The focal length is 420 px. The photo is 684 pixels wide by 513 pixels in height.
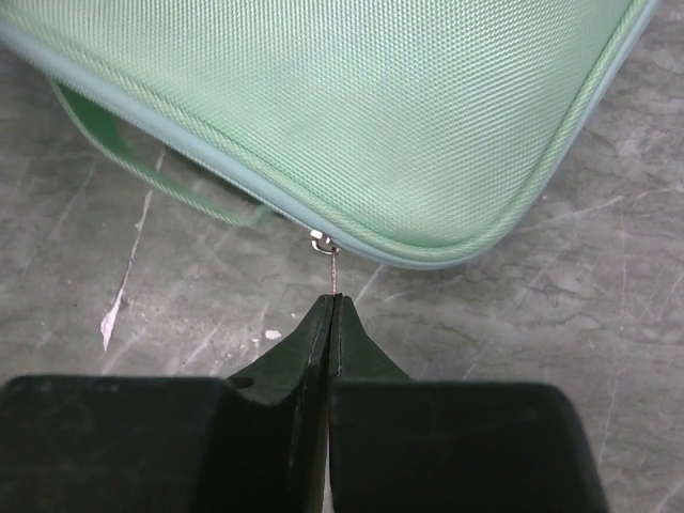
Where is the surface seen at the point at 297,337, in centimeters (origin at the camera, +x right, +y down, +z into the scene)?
(-1.3, 2.0, 10.4)

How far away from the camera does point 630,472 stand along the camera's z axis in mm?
243

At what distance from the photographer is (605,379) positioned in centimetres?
24.2

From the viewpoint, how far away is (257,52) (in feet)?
0.440

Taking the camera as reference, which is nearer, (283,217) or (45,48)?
(45,48)

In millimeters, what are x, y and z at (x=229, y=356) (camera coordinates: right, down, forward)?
(-66, 56, 228)

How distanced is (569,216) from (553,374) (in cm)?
9.1

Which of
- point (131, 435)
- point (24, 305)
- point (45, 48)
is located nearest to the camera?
point (131, 435)

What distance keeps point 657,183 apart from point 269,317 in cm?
23.7

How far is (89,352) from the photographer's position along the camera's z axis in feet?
0.734

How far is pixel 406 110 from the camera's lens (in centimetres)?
13.8

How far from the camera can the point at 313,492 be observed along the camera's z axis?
0.075 metres

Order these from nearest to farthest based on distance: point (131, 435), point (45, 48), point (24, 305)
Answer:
point (131, 435), point (45, 48), point (24, 305)

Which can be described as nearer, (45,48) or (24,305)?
(45,48)

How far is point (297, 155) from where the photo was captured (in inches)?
5.40

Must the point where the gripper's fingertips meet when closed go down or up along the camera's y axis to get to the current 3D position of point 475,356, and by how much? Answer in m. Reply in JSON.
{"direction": "down", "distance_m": 0.039}

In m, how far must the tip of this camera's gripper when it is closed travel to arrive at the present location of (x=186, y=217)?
0.120

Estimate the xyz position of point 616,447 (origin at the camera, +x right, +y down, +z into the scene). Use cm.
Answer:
(15.5, 11.3, 24.2)

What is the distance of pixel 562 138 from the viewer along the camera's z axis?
147 mm

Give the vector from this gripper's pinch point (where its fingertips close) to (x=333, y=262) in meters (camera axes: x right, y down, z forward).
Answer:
(-0.003, -0.014, 0.074)

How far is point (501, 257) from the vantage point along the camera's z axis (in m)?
0.238

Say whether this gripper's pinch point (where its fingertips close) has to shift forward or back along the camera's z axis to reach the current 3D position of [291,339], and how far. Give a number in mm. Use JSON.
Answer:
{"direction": "back", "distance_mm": 47}

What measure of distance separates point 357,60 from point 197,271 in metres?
0.144

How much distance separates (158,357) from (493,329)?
18.5 centimetres

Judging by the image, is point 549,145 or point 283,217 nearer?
point 549,145

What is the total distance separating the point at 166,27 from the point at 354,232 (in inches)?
3.48

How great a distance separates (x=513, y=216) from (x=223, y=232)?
0.490 ft
